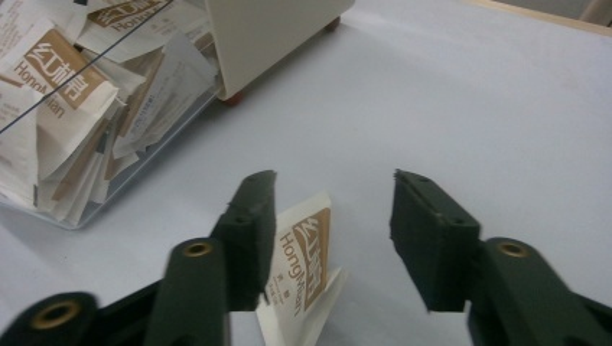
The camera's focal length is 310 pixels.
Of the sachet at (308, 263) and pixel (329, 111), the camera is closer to the sachet at (308, 263).
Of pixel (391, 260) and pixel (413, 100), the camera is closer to pixel (391, 260).
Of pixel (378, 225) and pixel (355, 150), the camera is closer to pixel (378, 225).
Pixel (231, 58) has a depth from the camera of 17.3cm.
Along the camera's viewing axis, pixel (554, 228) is 15.5cm out.
